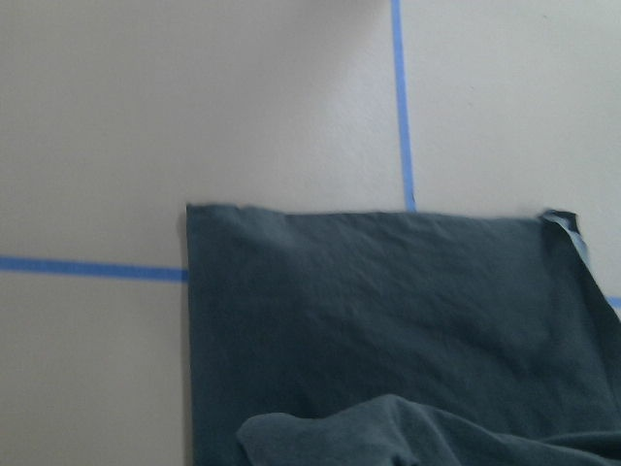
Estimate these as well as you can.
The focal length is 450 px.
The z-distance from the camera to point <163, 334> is 31.2 cm.
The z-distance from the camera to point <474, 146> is 41.8 cm.
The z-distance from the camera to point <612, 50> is 50.0 cm.
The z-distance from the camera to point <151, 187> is 34.1 cm.
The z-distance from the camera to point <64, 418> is 28.3 cm.
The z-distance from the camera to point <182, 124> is 36.3 cm.
